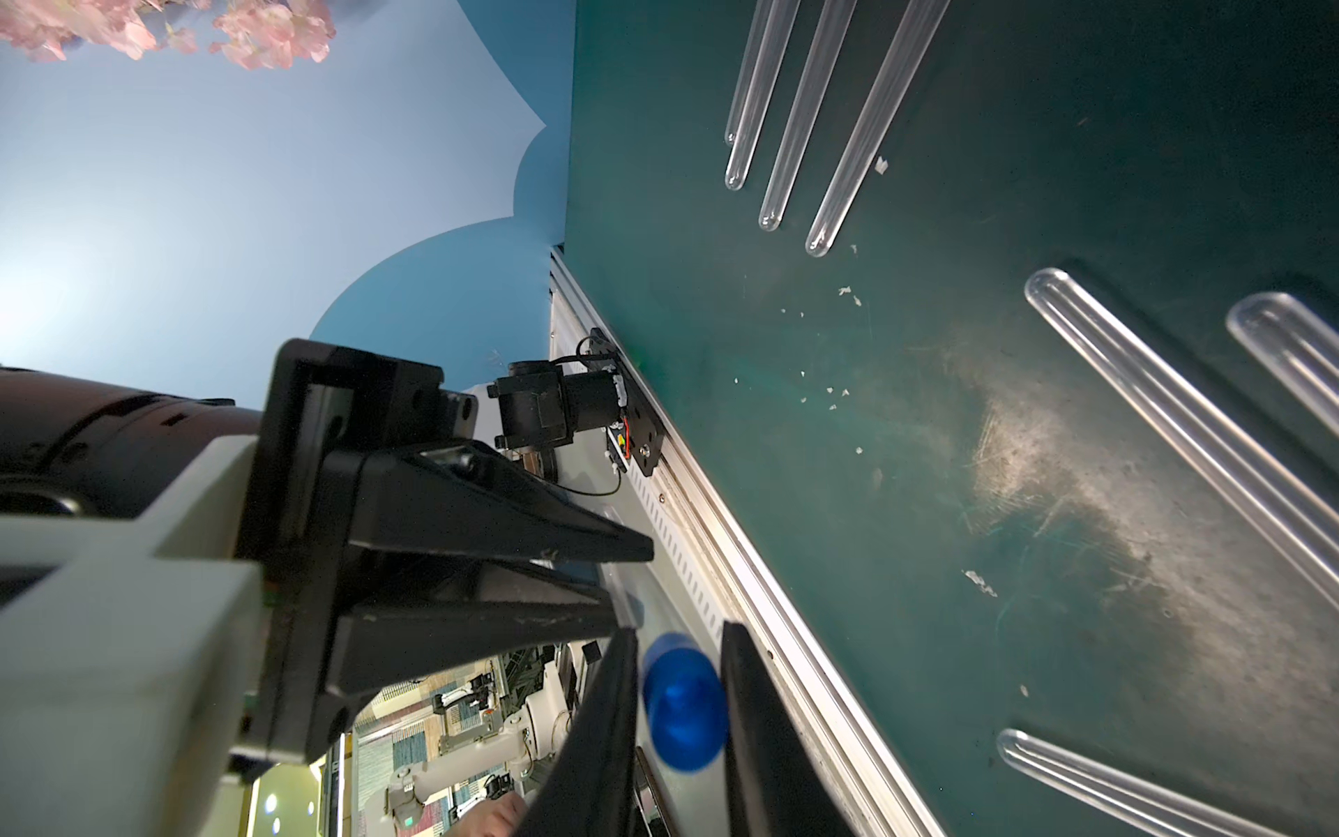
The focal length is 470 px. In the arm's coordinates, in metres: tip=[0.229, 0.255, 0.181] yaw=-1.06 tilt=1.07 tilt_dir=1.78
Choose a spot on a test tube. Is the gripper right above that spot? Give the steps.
Test tube: at (1085, 326)
Where the gripper would land: (1068, 487)
Offset right in the picture: about -0.001 m
Offset up in the picture: about 0.057 m
Picture right, in the arm's axes = (cos(yaw), sin(yaw)) = (cos(-1.06), sin(-1.06)) = (0.489, -0.872)
Picture up, in the arm's axes = (-sin(yaw), cos(yaw)) = (0.872, 0.489)
Move = offset right * picture right + offset up * picture up = -0.001 * (0.489, -0.872) + 0.057 * (0.872, 0.489) = (0.049, 0.029) m
Target = tip + move = (0.229, 0.255) + (0.049, 0.029) = (0.278, 0.284) m
Length of the move = sqrt(0.049^2 + 0.029^2) = 0.057 m
Lined up (within 0.02 m)? 0.057 >= 0.02, so no
